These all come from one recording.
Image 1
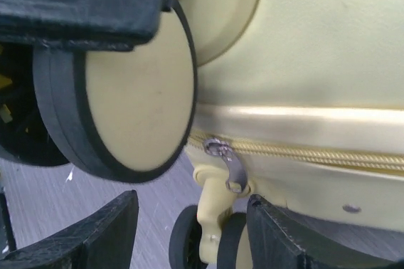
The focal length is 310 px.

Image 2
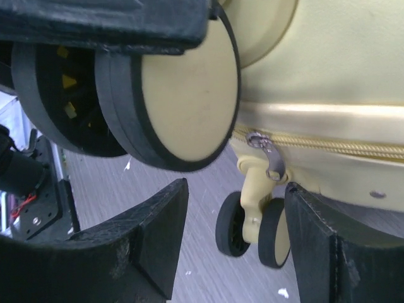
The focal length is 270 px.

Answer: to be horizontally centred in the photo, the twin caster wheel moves right.
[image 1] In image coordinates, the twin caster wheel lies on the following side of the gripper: left.
